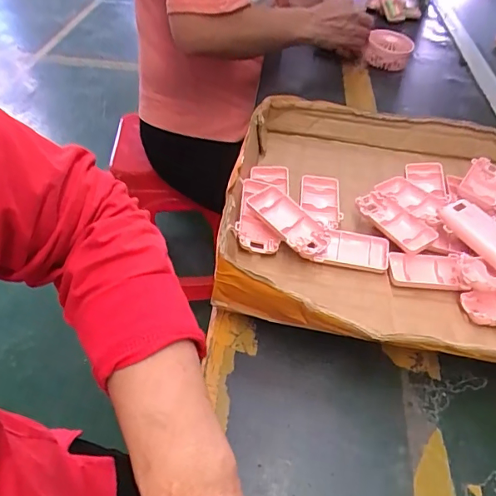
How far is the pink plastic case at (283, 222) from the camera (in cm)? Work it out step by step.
Opposite edges: (255, 193), (324, 252)
True size ≈ 9.7 cm
Size in pixels = √((324 - 255)² + (252 - 193)²) = 91 px
Focal length ≈ 460 px
Distance = focal length · true size / size in pixels = 460 · 9.7 / 91 = 49.0 cm
